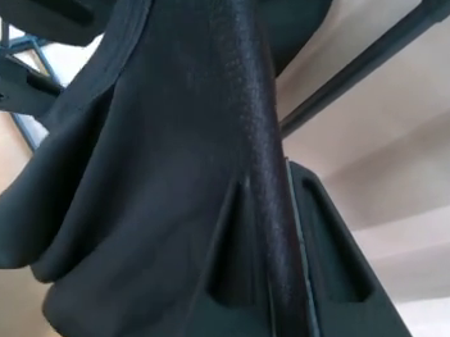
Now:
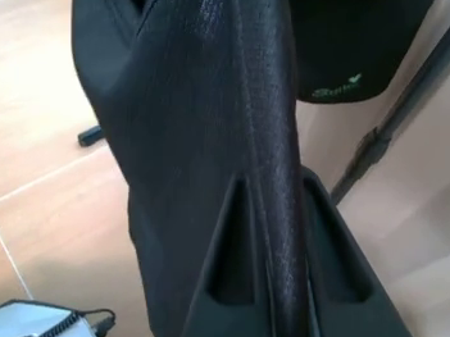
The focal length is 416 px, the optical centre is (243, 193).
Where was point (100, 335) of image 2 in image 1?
out of view
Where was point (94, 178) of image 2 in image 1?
out of view
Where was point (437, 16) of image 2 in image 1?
[325, 43]
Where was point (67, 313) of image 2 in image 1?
out of view
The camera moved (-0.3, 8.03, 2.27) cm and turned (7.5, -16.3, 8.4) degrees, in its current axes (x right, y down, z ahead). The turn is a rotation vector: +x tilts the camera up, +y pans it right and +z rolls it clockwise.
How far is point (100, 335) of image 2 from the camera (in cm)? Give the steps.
In image 1: out of view, so can't triangulate
Depth by eye: about 92.2 cm
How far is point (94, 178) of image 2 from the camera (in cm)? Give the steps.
In image 1: out of view, so can't triangulate
Depth by eye: about 128.6 cm
